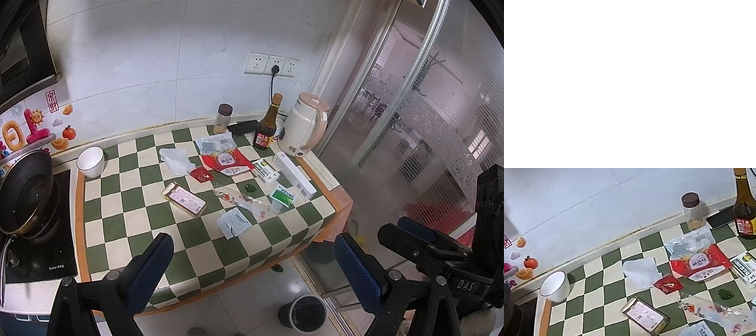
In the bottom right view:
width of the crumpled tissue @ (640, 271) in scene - 10 cm.
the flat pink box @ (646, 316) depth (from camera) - 59 cm.
